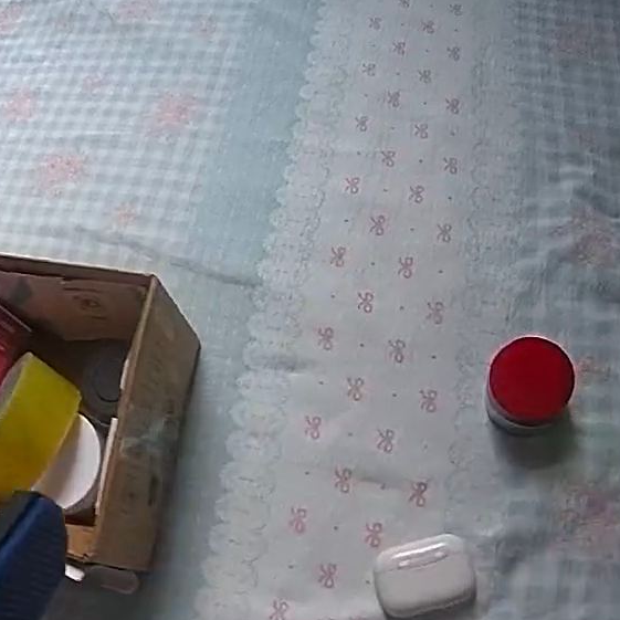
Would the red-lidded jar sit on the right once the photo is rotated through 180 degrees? no
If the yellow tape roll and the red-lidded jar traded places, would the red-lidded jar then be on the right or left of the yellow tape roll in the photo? left
